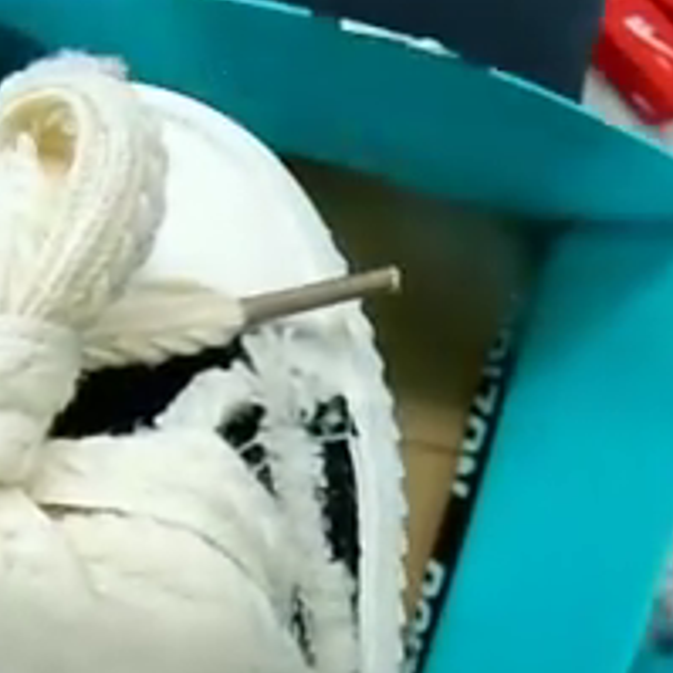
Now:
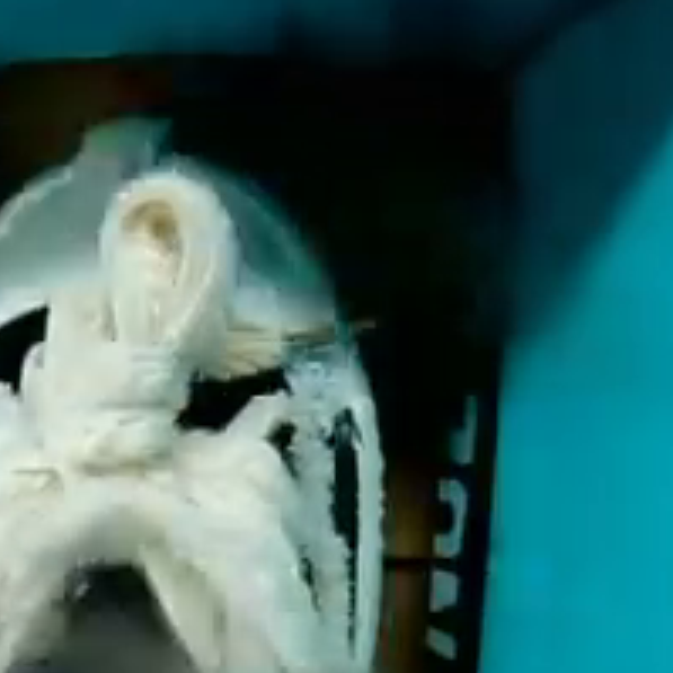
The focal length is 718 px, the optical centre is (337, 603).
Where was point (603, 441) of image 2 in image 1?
[544, 423]
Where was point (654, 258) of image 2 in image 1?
[579, 363]
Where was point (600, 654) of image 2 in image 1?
[528, 500]
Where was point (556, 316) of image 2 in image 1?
[537, 367]
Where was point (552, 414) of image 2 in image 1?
[527, 406]
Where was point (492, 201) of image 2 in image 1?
[522, 298]
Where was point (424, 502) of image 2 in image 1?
[460, 425]
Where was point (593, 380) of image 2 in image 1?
[546, 399]
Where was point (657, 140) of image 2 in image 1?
[596, 316]
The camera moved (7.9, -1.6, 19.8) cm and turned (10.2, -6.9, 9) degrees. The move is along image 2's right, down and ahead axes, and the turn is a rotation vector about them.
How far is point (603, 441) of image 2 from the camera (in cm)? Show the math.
In image 1: (544, 423)
Lens distortion: too large to triangulate
Depth by eye ≈ 11.7 cm
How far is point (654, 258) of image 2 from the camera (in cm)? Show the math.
In image 1: (579, 363)
Lens distortion: too large to triangulate
Depth by eye ≈ 10.1 cm
